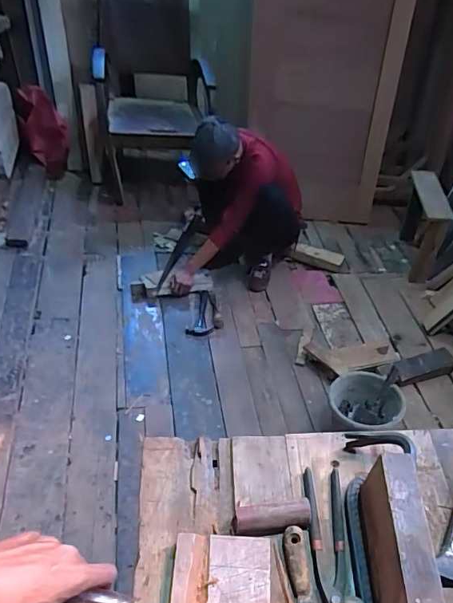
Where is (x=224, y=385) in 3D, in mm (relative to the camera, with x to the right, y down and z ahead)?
(-1, 396, 1949)

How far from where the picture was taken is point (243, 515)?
534mm

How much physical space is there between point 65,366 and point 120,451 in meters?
0.47

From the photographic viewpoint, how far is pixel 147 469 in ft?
2.03

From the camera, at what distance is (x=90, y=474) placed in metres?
1.51

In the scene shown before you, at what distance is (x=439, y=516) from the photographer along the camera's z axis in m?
0.56

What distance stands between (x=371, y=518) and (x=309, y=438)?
6.88 inches

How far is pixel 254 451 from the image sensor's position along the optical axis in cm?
64.7

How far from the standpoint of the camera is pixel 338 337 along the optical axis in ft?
7.21

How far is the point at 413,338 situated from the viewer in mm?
2153

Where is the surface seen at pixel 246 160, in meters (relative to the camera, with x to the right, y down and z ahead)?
(0.105, -0.503, 2.172)

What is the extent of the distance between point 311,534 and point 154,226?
2364mm

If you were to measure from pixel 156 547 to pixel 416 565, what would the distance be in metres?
0.33

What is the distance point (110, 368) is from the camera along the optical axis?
6.387 feet

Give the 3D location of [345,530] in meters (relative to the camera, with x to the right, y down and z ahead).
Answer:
(0.164, 0.317, 0.543)

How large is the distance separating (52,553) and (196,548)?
19.2 cm

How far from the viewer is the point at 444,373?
6.230 ft
